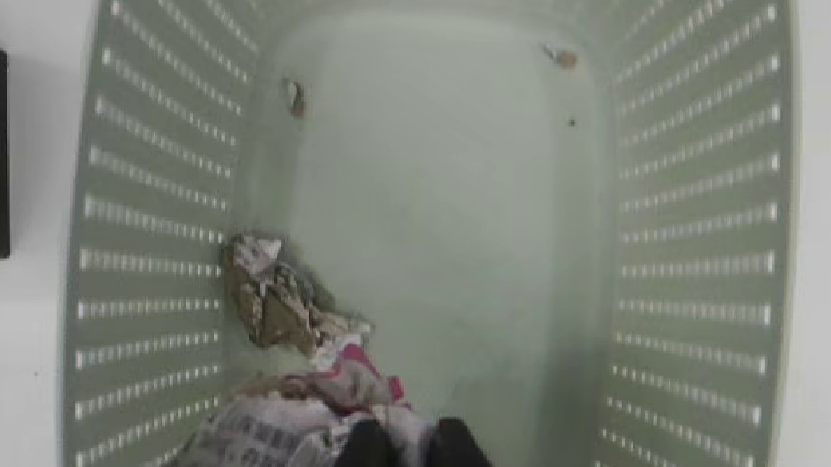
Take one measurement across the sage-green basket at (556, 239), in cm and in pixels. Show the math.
Real size ~ 15.8 cm
Opposite edges: (66, 317), (786, 317)
Apparent size = 786 - 66 = 720 px
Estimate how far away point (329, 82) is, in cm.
24.5
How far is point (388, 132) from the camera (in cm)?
24.5
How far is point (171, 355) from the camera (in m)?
0.207
